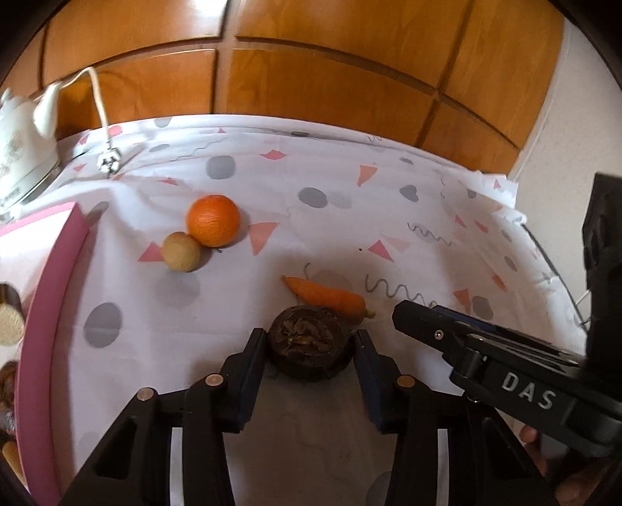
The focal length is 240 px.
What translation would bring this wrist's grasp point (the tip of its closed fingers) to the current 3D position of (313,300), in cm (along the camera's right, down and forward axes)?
(0.3, -1.7, 1.5)

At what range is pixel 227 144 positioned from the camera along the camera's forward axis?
0.266 metres

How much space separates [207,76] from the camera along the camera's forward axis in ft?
0.811

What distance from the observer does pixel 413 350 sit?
0.471ft

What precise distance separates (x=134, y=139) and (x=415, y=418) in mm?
429

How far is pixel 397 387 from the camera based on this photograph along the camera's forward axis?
7.2 centimetres

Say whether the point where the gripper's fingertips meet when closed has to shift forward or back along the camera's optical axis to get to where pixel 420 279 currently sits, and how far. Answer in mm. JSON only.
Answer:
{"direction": "forward", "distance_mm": 62}

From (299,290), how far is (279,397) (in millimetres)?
68

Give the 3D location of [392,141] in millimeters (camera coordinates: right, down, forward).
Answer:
(156, -239, 375)

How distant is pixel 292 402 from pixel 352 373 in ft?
0.126

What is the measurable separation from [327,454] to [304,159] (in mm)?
253

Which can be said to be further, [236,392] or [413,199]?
[413,199]

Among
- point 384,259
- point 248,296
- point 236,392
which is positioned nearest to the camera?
point 236,392

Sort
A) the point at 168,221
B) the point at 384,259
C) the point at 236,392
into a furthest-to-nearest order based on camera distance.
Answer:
the point at 384,259 → the point at 168,221 → the point at 236,392

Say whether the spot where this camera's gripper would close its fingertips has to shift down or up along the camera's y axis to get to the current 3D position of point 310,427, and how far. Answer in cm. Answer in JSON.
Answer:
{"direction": "down", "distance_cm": 4.2}

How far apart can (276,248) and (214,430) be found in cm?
13.8

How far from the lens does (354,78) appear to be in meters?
0.291

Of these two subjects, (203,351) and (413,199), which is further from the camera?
(413,199)

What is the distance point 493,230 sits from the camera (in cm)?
31.8

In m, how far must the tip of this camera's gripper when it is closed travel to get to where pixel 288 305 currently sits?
0.025

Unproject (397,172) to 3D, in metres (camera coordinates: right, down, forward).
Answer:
(0.113, -0.126, 0.272)

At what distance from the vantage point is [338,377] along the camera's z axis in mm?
122

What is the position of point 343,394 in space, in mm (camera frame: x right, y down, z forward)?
(19, 66, 116)

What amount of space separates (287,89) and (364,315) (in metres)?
0.353

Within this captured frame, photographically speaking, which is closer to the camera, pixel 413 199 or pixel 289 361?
pixel 289 361

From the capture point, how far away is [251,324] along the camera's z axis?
0.434 ft

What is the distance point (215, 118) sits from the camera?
0.935ft
